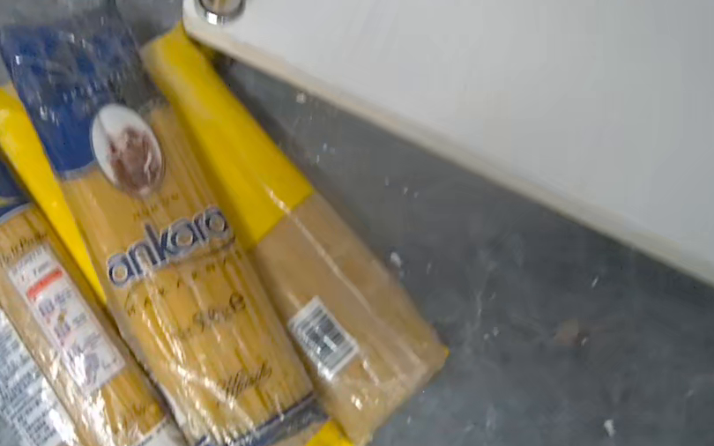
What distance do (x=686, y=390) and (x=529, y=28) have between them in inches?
9.41

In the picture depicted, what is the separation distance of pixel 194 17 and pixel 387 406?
24.0 cm

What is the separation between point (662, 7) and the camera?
1.410 feet

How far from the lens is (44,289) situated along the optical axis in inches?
11.65

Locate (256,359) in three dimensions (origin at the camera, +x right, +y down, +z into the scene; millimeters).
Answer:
(-55, 67, 307)

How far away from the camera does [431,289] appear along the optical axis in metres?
0.404

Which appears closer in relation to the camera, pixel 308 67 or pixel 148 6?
pixel 308 67

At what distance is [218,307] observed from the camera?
1.009 ft

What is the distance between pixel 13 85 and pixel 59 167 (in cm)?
7.8

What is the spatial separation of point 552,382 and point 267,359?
7.73 inches

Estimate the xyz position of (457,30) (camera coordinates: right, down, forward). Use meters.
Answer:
(0.056, -0.110, 0.385)

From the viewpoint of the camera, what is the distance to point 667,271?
1.498ft

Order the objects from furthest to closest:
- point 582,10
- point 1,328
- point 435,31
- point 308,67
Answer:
1. point 582,10
2. point 435,31
3. point 308,67
4. point 1,328

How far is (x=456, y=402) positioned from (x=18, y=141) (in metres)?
0.308

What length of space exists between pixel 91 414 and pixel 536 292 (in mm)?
291

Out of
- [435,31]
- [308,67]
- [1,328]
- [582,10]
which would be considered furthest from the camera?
[582,10]

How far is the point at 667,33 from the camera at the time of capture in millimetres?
425

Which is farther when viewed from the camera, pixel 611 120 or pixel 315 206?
pixel 611 120

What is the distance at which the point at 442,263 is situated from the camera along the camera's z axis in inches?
16.21

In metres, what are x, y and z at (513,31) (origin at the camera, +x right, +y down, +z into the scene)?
(0.090, -0.110, 0.395)

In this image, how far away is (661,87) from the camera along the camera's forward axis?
1.352 ft

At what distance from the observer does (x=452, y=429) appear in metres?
0.384

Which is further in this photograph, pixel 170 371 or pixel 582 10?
pixel 582 10
